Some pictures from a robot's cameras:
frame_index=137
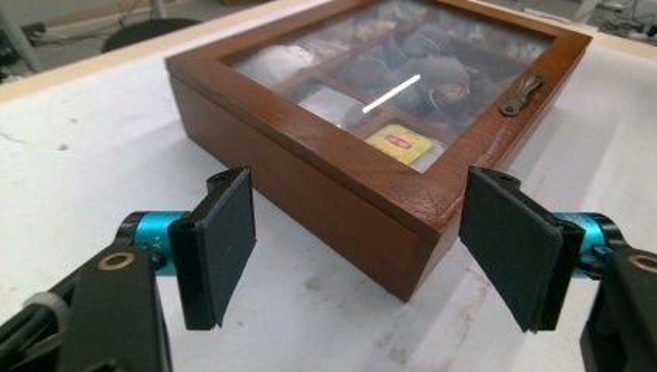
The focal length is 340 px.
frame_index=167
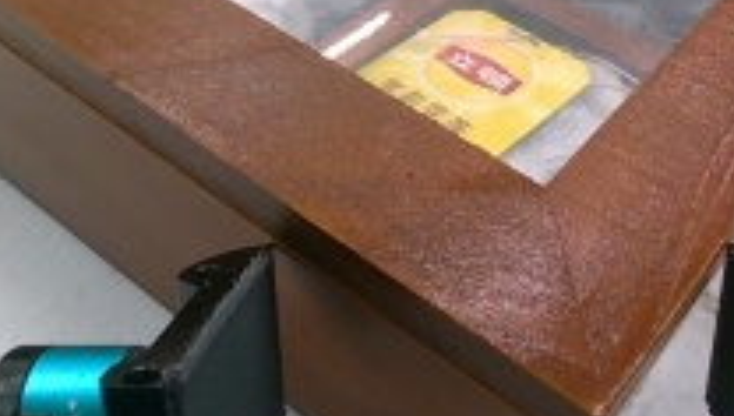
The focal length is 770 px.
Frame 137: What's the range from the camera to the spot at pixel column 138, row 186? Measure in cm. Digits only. 21.3
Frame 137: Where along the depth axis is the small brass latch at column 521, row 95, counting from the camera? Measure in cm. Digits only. 19.6
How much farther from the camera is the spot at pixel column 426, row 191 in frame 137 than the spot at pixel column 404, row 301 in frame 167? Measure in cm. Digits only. 5.2
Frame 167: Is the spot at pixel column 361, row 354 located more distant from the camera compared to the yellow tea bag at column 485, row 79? No.
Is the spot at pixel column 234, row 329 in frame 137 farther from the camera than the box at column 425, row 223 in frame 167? Yes.
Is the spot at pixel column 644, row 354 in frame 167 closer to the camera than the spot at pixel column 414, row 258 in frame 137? Yes.
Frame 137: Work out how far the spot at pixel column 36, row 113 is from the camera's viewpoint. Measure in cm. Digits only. 26.3
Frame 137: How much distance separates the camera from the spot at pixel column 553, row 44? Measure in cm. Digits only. 25.1
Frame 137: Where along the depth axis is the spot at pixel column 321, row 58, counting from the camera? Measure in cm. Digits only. 23.7
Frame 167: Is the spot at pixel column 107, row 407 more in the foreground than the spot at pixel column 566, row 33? Yes.
